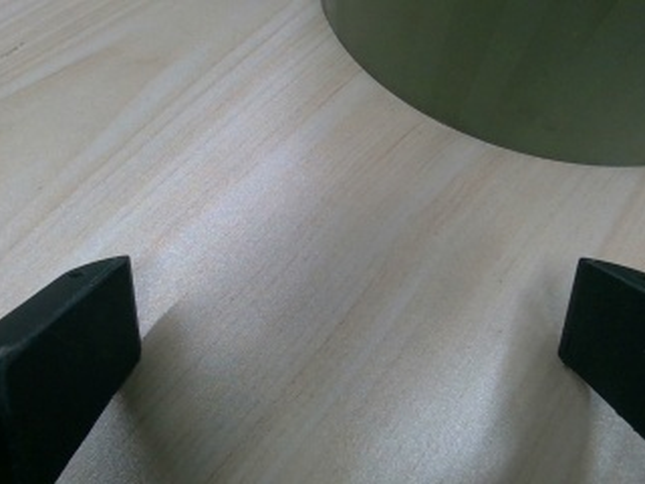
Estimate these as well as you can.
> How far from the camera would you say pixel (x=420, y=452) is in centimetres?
It's 8.8 cm away.
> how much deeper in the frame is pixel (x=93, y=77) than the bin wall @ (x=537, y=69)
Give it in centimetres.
3.3 cm, approximately.
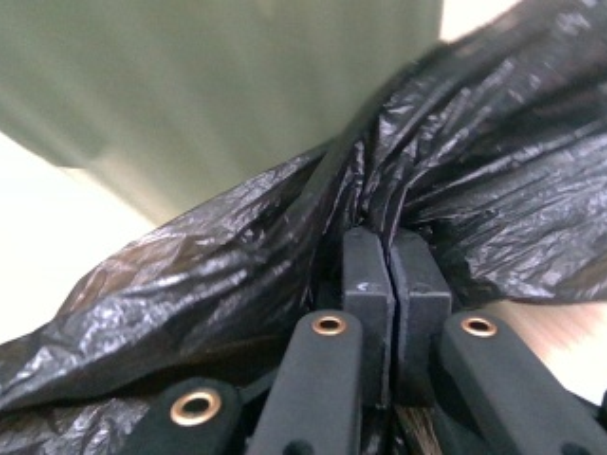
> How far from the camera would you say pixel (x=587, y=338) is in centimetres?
It's 13.7 cm away.
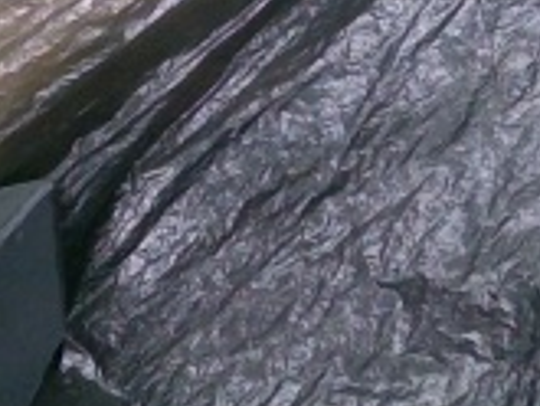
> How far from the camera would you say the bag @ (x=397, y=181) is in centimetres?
It's 12.3 cm away.
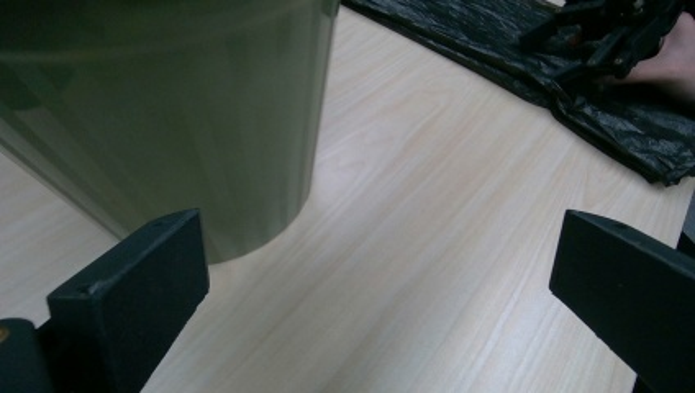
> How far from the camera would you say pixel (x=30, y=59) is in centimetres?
It's 10.6 cm away.
